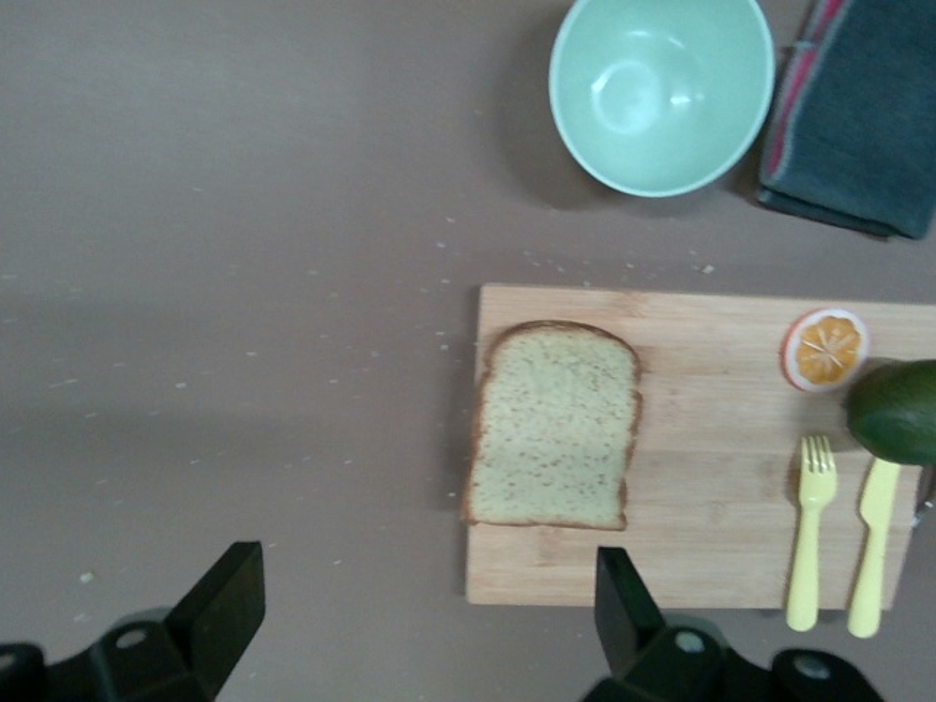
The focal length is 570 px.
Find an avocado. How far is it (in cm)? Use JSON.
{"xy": [892, 401], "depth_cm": 34.2}
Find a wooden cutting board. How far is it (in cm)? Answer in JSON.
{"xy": [710, 533], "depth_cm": 41.0}
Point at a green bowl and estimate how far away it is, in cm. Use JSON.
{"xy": [661, 84], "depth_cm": 33.3}
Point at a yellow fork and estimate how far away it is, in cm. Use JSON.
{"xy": [816, 461], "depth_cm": 38.8}
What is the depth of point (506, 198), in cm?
36.3
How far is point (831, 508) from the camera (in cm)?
40.6
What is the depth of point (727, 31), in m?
0.30
